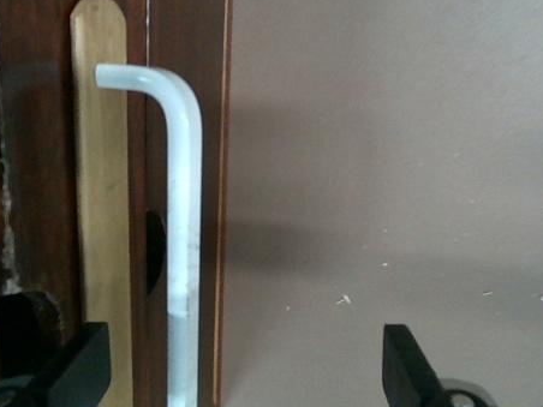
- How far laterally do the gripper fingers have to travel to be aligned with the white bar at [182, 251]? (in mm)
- 19 mm to the left
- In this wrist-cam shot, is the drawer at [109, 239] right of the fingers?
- nope
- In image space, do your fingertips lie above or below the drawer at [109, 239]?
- below
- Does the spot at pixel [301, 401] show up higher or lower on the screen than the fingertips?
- lower
